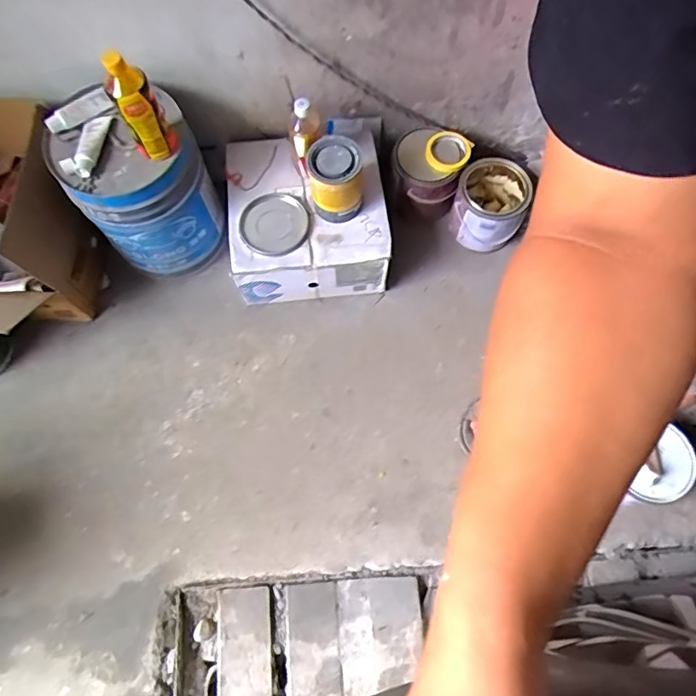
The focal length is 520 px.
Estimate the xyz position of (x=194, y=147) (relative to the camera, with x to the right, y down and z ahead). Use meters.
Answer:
(-0.290, -0.377, 0.972)

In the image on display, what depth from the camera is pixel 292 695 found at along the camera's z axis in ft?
3.128

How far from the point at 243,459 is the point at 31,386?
0.517 metres

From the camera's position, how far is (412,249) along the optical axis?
50.64 inches

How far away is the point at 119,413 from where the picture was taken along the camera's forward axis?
3.844ft

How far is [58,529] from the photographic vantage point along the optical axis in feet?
3.546

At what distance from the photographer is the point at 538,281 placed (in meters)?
0.254

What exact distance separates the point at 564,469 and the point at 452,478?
89.6 centimetres

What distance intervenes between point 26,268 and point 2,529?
544 mm

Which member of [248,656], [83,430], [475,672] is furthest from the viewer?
[83,430]

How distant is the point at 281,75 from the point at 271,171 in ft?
0.629

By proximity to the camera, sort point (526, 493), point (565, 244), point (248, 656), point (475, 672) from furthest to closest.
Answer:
point (248, 656), point (565, 244), point (526, 493), point (475, 672)

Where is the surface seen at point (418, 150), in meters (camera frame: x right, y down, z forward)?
(0.160, -0.450, 1.177)

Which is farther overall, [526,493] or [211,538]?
[211,538]

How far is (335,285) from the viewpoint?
116.3cm

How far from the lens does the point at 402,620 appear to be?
1.005m

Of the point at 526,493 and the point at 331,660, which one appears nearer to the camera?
the point at 526,493

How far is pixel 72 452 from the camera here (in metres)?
1.122

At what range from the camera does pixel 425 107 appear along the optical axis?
1165 millimetres

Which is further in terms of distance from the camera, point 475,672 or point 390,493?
point 390,493

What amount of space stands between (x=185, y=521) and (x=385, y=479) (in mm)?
426

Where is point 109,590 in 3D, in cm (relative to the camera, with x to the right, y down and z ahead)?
(-47.7, 48.6, 103.4)

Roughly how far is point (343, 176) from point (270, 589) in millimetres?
814
